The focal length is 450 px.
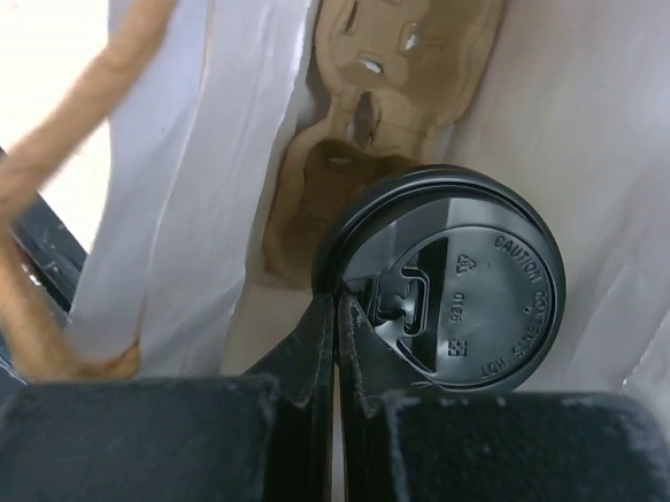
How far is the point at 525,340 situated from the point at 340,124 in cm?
15.1

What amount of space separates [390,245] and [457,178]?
32mm

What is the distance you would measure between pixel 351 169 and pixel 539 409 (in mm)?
238

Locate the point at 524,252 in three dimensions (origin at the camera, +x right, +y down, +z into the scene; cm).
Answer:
(6.2, 0.0, 14.7)

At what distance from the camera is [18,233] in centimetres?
31.5

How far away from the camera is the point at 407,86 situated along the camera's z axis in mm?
261

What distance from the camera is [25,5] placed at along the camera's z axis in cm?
26.8

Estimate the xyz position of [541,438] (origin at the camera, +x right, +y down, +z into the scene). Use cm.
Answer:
(1.4, 1.3, 3.1)

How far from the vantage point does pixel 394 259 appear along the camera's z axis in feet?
0.472

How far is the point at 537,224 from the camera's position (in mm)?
150

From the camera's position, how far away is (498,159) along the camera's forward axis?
29.5 centimetres

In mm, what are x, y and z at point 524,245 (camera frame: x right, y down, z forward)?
(62, -2, 146)

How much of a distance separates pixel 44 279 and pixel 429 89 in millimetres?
296

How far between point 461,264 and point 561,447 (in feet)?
0.390

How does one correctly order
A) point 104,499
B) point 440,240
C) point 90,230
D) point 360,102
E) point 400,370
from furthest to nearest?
point 90,230 → point 360,102 → point 440,240 → point 400,370 → point 104,499

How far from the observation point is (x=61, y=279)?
1.073 ft

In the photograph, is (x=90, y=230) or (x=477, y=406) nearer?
(x=477, y=406)

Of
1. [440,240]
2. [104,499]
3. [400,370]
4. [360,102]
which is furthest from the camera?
[360,102]

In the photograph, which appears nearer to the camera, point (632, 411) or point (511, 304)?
point (632, 411)

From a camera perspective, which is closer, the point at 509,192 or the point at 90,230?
the point at 509,192

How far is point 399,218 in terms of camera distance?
141mm

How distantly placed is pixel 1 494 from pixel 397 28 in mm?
266

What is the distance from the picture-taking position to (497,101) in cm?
29.0
